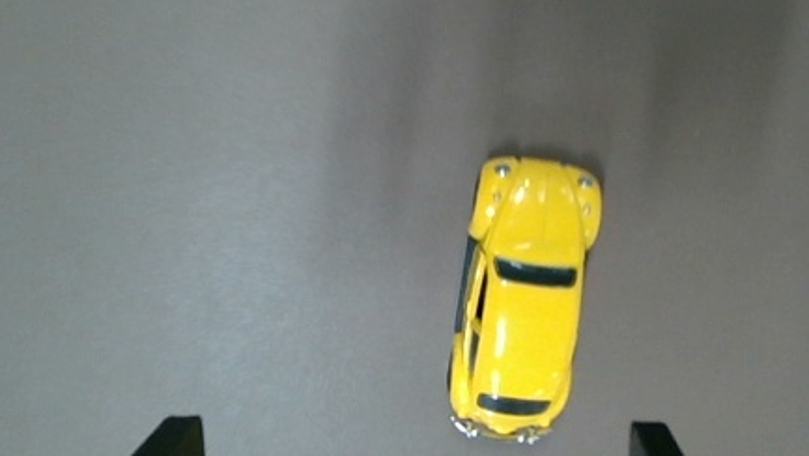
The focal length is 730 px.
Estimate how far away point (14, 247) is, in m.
0.275
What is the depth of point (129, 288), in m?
0.279
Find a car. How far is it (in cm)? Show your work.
Position in the image: (522, 298)
Opposite edges: (496, 435), (546, 159)
Size in the image = sqrt((546 - 496)^2 + (435 - 159)^2) = 280 px
Real size: about 10.4 cm
Distance = focal length * real size / size in the image = 730 * 10.4 / 280 = 27.1 cm
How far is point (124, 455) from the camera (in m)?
0.286
